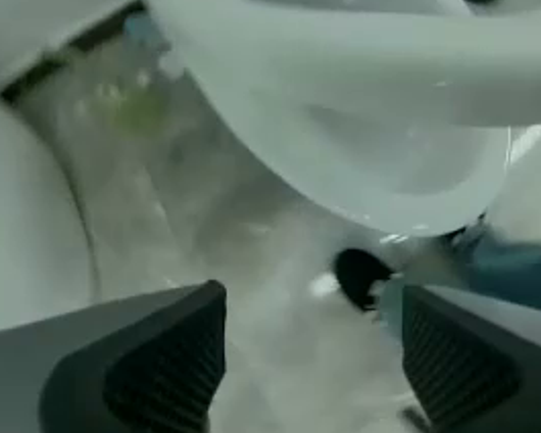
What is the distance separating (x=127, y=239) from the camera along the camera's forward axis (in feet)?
2.420

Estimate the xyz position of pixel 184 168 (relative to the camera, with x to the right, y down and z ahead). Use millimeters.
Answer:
(-207, -110, 726)

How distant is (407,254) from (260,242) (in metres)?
0.337

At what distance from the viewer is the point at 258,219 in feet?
2.325

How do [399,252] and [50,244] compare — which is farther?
[399,252]

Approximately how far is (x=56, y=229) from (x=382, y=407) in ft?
2.742

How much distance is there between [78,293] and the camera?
2.045ft

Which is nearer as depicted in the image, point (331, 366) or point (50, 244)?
point (50, 244)

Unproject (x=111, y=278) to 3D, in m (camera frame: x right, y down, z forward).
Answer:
(-0.387, 0.161, 0.737)

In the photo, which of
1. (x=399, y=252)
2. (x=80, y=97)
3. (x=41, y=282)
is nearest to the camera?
(x=41, y=282)

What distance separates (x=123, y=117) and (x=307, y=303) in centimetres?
64.7

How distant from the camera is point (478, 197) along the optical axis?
26.8 centimetres

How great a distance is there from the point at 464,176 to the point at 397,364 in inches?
22.96

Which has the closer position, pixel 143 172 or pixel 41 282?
pixel 41 282

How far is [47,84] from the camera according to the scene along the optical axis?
2.538 feet

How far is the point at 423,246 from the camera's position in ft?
2.196

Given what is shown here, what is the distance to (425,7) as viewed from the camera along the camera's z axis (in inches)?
11.71

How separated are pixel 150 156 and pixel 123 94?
0.639 ft

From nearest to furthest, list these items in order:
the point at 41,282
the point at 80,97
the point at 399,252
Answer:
the point at 41,282 < the point at 399,252 < the point at 80,97

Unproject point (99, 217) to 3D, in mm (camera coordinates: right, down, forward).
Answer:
(-432, 15, 748)

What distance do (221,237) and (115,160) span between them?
13.37 inches

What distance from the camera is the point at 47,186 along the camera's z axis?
0.627m

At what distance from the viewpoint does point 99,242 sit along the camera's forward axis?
2.444ft
